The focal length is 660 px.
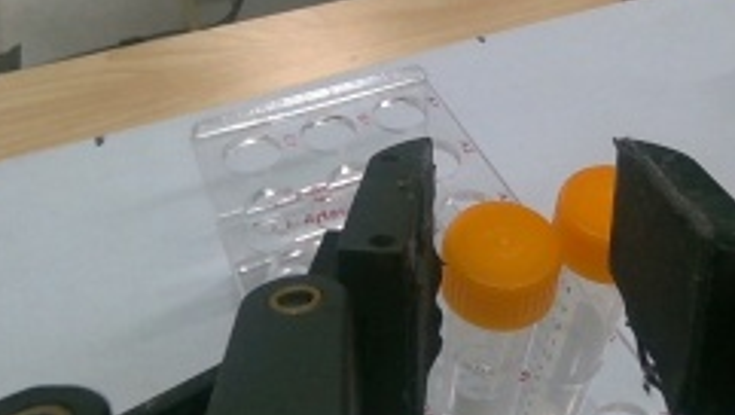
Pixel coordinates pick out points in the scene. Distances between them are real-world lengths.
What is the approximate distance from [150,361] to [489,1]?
0.307 meters

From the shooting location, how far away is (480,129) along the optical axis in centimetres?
31.0

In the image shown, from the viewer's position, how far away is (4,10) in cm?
174.1

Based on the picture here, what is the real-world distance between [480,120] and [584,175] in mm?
199

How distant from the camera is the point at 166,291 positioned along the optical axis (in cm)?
25.9

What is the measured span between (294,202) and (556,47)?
22.1cm

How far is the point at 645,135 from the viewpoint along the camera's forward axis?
302mm

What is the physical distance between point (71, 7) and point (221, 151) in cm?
174.8

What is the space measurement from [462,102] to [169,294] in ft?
0.528

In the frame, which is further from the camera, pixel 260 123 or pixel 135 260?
pixel 135 260

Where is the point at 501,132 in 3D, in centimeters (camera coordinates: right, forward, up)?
(6.4, 30.8, 3.5)

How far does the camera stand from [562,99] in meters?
0.323

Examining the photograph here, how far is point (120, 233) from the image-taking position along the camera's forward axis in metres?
0.280

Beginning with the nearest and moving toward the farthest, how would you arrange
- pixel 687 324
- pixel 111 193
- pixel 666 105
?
pixel 687 324 → pixel 111 193 → pixel 666 105

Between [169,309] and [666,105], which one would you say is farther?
[666,105]

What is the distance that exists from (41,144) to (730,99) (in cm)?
34.8

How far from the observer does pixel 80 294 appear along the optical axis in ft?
0.856

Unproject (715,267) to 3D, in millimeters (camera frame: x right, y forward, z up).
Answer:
(39, 69, -7)

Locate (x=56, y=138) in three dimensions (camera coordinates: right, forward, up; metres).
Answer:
(-0.153, 0.352, 0.035)

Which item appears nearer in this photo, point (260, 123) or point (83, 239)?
point (260, 123)

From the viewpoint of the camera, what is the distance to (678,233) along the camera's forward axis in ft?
0.251

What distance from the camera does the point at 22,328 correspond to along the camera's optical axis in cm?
25.2

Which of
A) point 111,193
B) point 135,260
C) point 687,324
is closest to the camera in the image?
point 687,324
